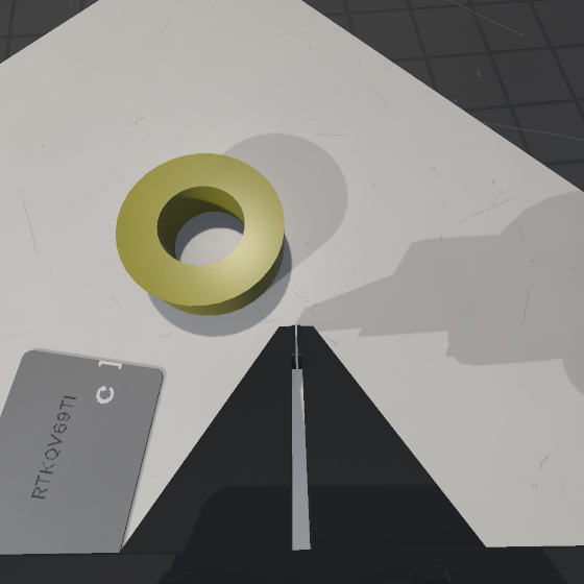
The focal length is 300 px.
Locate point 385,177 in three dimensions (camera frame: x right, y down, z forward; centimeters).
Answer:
(4.3, -5.3, 14.0)

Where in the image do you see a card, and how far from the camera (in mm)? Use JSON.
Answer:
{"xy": [72, 453], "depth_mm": 107}

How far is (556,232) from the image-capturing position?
13.6 centimetres

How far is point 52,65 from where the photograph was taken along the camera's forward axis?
0.151 meters

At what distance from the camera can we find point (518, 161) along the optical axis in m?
0.145

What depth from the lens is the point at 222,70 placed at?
0.154 metres

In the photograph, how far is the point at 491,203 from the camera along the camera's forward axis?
0.455 feet

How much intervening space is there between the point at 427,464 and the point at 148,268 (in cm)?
12.3

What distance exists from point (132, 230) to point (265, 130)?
0.261ft

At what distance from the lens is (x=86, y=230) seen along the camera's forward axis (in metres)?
0.129

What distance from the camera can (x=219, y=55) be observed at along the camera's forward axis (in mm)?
156

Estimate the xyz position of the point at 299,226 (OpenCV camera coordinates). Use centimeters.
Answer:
(0.3, -2.9, 13.3)

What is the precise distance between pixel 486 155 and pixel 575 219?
49mm

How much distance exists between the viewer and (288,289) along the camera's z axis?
125 millimetres

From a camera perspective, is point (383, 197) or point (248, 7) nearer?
point (383, 197)

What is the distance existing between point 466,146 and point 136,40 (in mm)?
177

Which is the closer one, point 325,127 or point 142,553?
point 142,553

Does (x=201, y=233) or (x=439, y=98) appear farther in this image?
(x=439, y=98)
